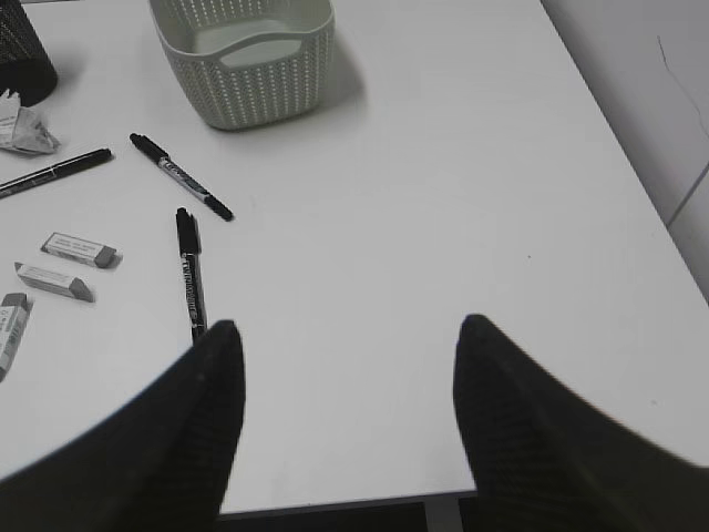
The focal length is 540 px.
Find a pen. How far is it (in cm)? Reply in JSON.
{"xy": [156, 154], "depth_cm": 48.6}
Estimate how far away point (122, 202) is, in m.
0.462
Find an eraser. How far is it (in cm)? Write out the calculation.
Position in the image: (64, 246)
Edges: (46, 241), (112, 259)
Apparent span = √((112 - 46)² + (259 - 241)²) = 68 px
Physical span ≈ 5.6 cm
Distance = focal length × physical span / apparent span = 540 × 5.6 / 68 = 44.5 cm
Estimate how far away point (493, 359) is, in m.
0.097
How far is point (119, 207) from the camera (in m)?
0.459
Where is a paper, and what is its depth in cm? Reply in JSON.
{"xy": [23, 132], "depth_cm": 48.3}
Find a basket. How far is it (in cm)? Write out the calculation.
Position in the image: (249, 60)
Edges: (171, 64), (329, 64)
Apparent span = 329 - 171 = 158 px
Physical span ≈ 13.5 cm
Distance = focal length × physical span / apparent span = 540 × 13.5 / 158 = 46.1 cm
